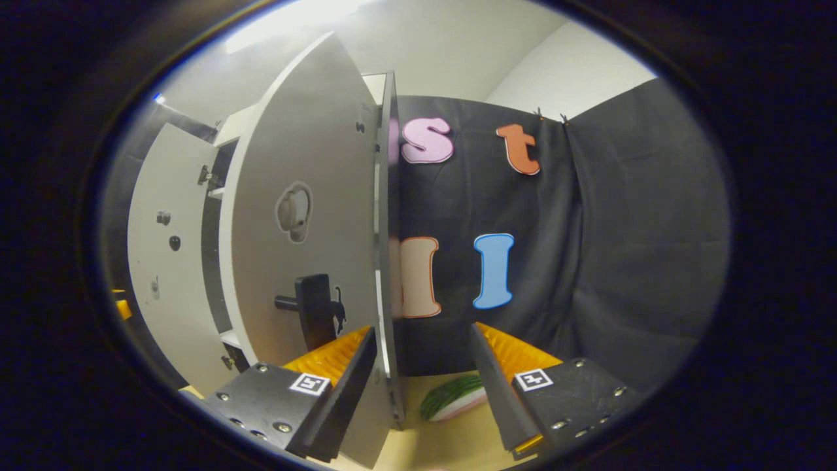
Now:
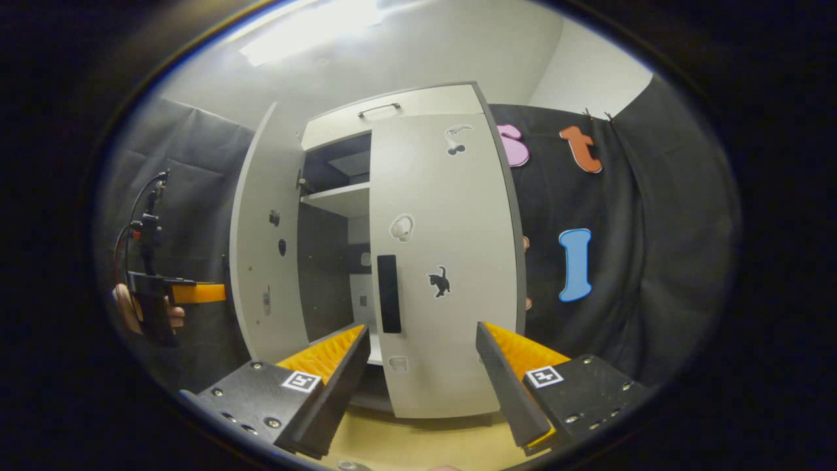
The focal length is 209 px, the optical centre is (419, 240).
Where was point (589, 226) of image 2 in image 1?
[512, 231]
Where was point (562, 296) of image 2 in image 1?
[476, 303]
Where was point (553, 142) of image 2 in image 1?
[485, 140]
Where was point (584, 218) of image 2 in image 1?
[508, 222]
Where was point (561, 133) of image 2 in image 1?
[498, 131]
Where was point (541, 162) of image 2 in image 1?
[466, 159]
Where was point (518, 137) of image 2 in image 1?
[445, 132]
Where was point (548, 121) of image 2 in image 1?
[488, 117]
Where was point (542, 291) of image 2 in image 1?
[452, 297]
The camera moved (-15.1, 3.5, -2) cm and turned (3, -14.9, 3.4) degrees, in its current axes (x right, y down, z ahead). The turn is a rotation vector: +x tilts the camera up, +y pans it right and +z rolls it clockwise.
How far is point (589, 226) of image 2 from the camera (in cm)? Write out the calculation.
In image 1: (512, 231)
Lens distortion: too large to triangulate
Estimated depth ~ 62.3 cm
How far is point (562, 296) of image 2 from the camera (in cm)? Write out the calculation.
In image 1: (476, 303)
Lens distortion: too large to triangulate
Estimated depth ~ 64.7 cm
